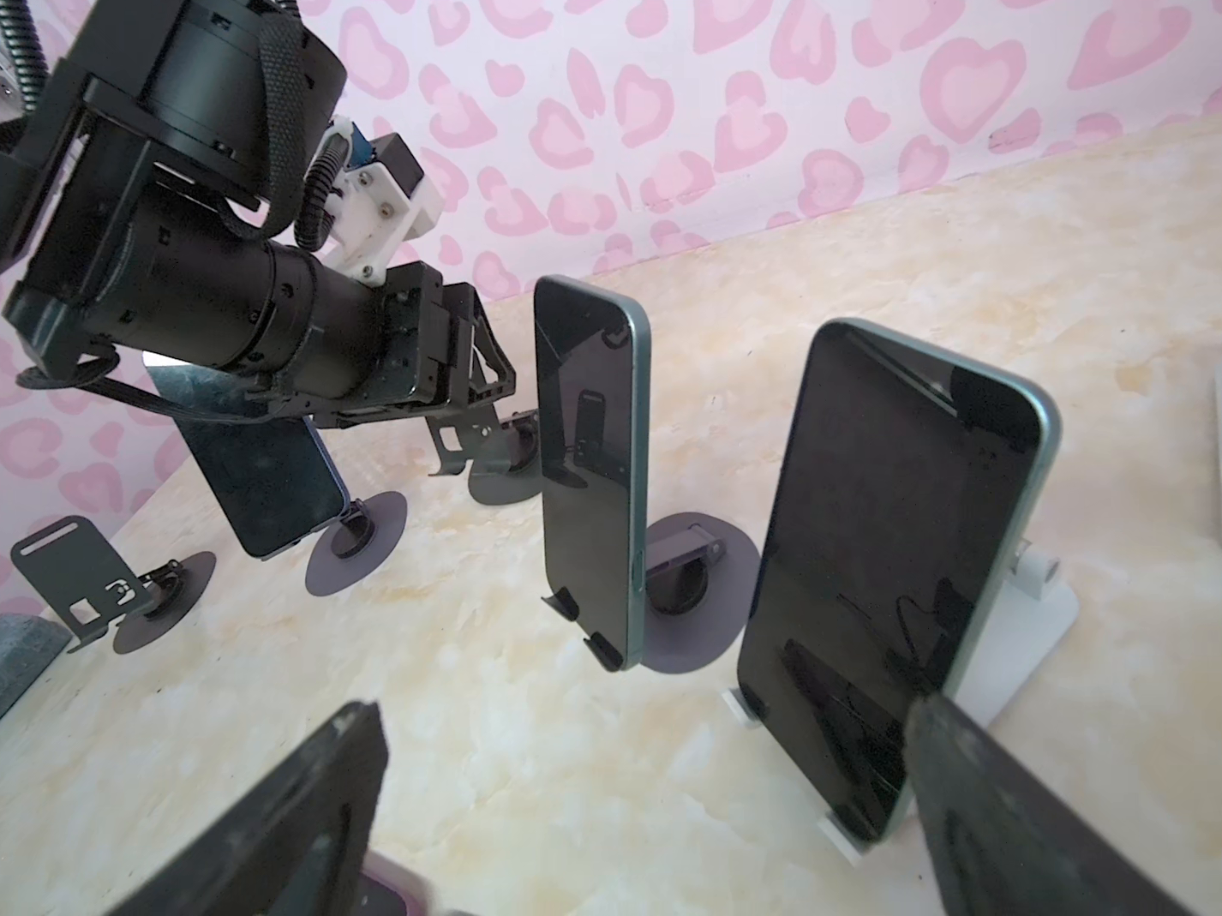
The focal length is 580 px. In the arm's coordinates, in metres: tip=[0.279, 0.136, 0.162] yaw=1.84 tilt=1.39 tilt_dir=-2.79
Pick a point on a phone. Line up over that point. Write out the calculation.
Phone: pixel (882, 565)
Where the gripper would land: below the image
Gap right in the image ≈ 0.051 m
Gap up in the image ≈ 0.062 m
Image right, in the arm's axes = (cos(yaw), sin(yaw)) = (cos(1.84), sin(1.84)) = (-0.266, 0.964)
Image up, in the arm's axes = (-sin(yaw), cos(yaw)) = (-0.964, -0.266)
Move = gap right * image right + gap up * image up = 0.051 * (-0.266, 0.964) + 0.062 * (-0.964, -0.266) = (-0.073, 0.033) m
Goal = tip + move = (0.279, 0.136) + (-0.073, 0.033) = (0.206, 0.169) m
Length of the move = sqrt((-0.073)^2 + 0.033^2) = 0.080 m
Lined up before moving (within 0.02 m)? 0.080 >= 0.02, so no
